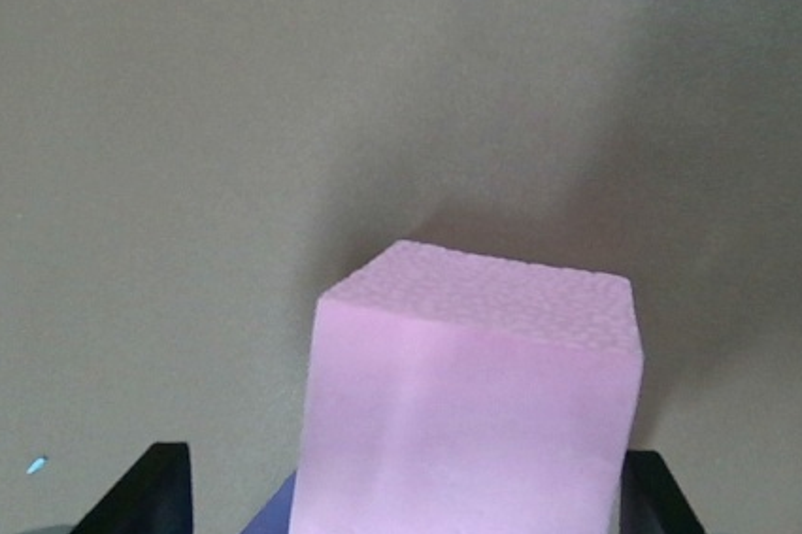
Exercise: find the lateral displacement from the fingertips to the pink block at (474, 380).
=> 1.4 cm right.
